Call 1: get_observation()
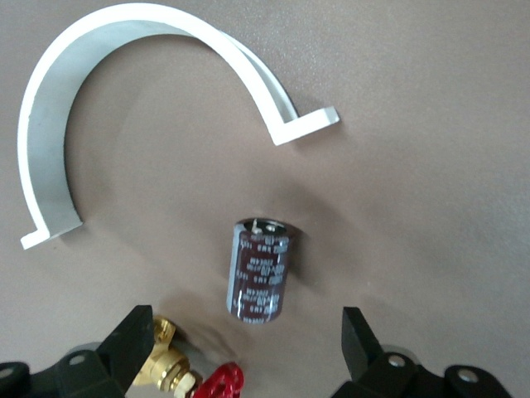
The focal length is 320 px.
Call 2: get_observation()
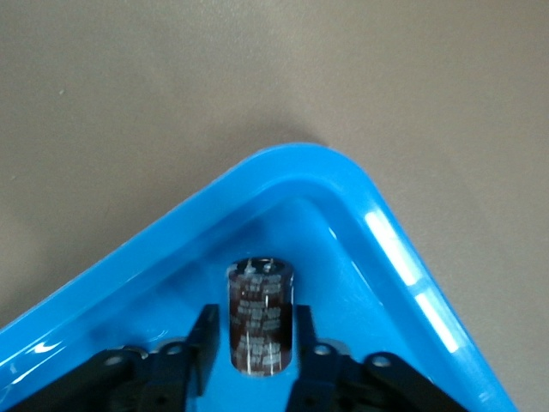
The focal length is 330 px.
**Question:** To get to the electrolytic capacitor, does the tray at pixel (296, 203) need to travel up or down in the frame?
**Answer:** down

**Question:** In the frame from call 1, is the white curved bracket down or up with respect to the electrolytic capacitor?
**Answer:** up

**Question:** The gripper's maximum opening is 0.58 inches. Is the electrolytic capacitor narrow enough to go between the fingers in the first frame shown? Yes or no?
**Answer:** no

